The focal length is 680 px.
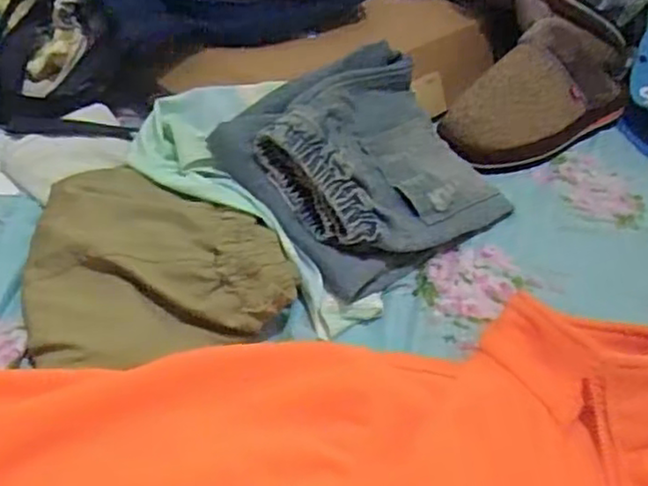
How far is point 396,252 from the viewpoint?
1.884 feet

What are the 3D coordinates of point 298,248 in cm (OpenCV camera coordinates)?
(-2.1, 0.5, 56.0)

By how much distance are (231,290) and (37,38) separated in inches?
15.54

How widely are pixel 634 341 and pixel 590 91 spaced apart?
14.90 inches

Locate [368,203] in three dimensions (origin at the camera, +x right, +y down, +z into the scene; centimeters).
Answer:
(3.8, -3.3, 57.7)

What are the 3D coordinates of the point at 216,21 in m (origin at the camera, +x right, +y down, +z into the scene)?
(-0.112, -0.230, 0.710)

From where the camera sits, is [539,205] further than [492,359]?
Yes

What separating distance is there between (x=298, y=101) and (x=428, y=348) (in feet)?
0.801

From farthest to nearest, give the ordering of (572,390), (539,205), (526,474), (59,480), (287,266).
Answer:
1. (539,205)
2. (287,266)
3. (572,390)
4. (526,474)
5. (59,480)

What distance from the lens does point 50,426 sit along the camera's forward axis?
0.398 m

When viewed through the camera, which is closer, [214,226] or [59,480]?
[59,480]

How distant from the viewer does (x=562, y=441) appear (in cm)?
47.8

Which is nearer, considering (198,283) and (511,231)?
(198,283)

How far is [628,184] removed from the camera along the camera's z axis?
750 mm

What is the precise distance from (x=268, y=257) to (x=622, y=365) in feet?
0.890

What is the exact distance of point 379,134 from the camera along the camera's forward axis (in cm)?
65.9

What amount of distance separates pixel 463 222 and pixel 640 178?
9.92 inches

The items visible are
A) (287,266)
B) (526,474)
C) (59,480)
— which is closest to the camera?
(59,480)

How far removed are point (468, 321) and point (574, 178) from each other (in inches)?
10.54

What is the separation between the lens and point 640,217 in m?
0.713

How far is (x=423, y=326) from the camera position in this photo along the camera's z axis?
554 mm

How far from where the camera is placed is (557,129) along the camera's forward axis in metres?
0.769

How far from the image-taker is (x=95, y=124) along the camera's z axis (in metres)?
0.660
